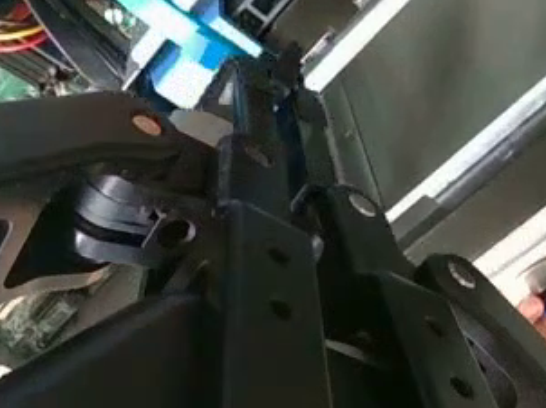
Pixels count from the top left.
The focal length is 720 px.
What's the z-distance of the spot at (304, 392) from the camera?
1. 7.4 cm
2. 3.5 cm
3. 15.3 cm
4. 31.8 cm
1
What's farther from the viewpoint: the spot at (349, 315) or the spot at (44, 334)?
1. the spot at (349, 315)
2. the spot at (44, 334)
2
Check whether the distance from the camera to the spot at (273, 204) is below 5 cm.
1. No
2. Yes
1
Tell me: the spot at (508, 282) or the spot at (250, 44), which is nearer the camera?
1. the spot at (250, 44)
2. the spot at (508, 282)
1
